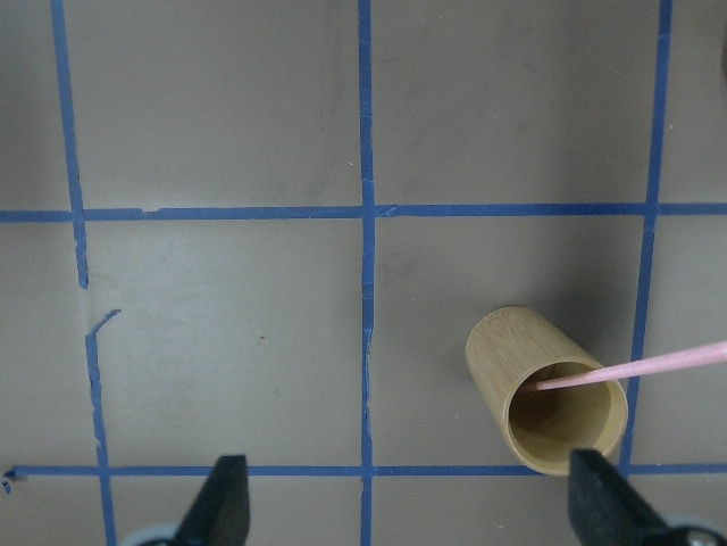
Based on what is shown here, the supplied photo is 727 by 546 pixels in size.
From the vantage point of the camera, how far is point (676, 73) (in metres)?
0.420

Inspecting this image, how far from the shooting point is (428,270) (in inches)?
17.77

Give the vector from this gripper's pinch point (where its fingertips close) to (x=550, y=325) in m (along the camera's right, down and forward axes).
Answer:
(0.129, -0.017, 0.248)

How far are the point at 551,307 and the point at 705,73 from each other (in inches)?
8.85

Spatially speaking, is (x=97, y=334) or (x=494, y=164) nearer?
(x=494, y=164)

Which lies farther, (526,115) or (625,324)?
(625,324)

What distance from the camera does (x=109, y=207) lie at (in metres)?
0.443

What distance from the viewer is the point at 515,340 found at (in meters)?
0.381

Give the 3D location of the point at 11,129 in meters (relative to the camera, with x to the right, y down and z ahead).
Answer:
(-0.295, -0.116, 0.430)

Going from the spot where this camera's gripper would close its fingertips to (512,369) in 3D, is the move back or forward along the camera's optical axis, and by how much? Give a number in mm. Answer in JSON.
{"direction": "forward", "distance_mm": 191}

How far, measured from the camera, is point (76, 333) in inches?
18.27

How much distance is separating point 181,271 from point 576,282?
0.341 m

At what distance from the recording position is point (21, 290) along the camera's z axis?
457 mm

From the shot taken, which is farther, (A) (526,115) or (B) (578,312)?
(B) (578,312)

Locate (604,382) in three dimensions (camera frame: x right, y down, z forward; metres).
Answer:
(0.157, 0.076, 0.351)

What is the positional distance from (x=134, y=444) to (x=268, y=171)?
11.06 inches

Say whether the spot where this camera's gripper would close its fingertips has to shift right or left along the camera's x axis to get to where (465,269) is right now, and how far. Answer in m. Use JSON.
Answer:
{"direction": "right", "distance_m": 0.071}

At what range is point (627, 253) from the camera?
0.448 metres

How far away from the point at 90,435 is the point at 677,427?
0.539m

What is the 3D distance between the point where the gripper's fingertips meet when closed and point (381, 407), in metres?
0.323

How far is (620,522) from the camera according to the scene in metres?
0.116

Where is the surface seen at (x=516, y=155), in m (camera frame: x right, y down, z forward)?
(0.121, -0.094, 0.433)

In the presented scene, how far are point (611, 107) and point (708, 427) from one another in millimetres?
303

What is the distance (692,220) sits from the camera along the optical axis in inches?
17.40

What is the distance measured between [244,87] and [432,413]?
0.323 m
